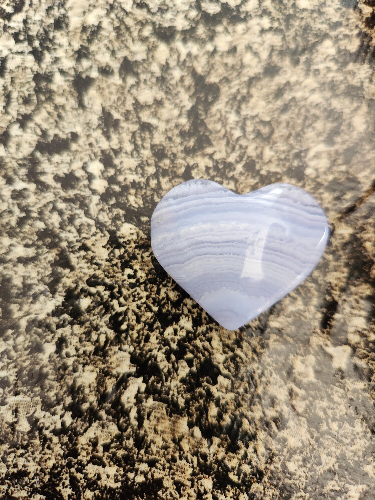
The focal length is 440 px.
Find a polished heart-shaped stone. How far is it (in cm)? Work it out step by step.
Pixel: (238, 245)
Edge pixels: (151, 244), (325, 245)
Size in pixels = √((325 − 151)² + (245 − 244)²) = 174 px
Real size ≈ 4.2 cm
Depth = focal length × real size ÷ size in pixels = 440 × 4.2 ÷ 174 = 10.6 cm
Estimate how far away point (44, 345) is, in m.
0.10
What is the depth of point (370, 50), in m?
0.11
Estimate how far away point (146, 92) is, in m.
0.11
